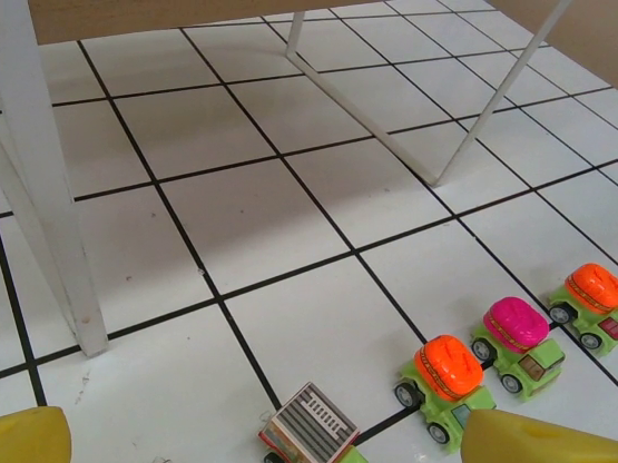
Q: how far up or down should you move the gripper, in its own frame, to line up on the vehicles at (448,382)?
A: 2.7 inches down
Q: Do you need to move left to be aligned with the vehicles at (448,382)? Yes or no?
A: no
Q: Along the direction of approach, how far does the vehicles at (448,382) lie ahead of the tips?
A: 3.7 inches
